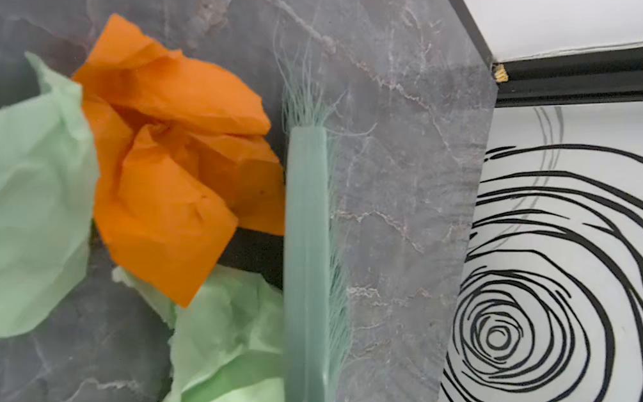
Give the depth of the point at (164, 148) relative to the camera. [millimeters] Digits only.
122
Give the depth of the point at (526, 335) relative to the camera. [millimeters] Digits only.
364
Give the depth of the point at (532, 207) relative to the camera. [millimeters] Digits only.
390
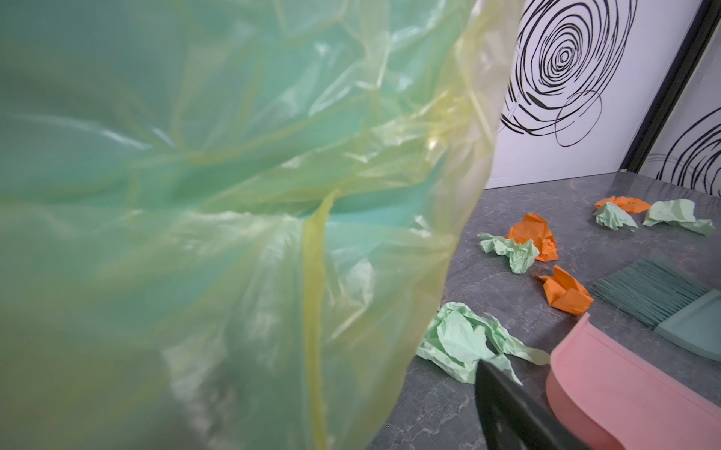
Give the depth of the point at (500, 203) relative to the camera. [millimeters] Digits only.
504
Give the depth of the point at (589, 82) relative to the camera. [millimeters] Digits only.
553
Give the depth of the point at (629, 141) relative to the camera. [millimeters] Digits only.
652
